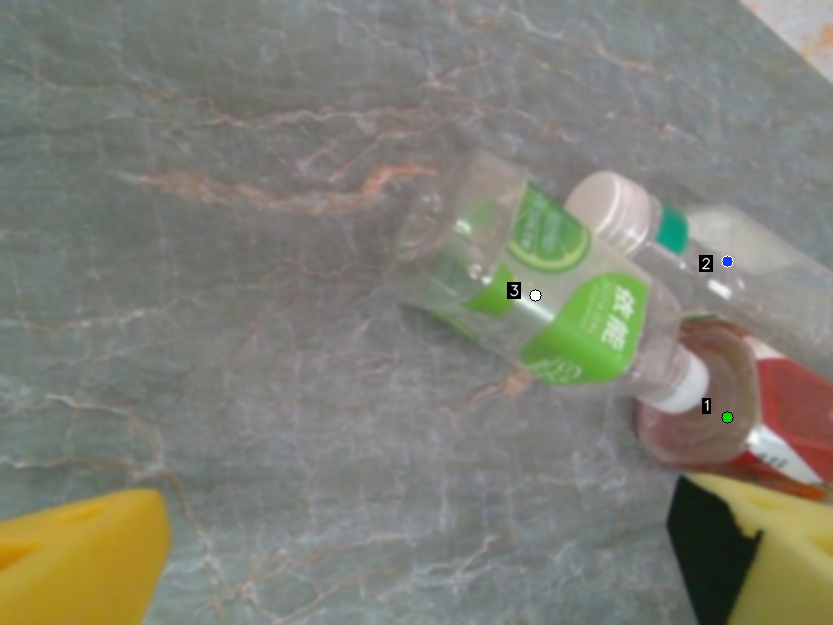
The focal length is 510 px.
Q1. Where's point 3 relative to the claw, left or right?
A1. Easy: right.

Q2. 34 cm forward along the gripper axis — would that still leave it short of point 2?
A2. no

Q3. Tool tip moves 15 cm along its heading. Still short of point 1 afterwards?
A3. no

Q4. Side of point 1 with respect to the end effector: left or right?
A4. Point 1? right.

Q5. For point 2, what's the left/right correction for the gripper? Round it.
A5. Roughly 15 cm to the right.

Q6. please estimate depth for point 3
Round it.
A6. Roughly 19 cm from the viewpoint.

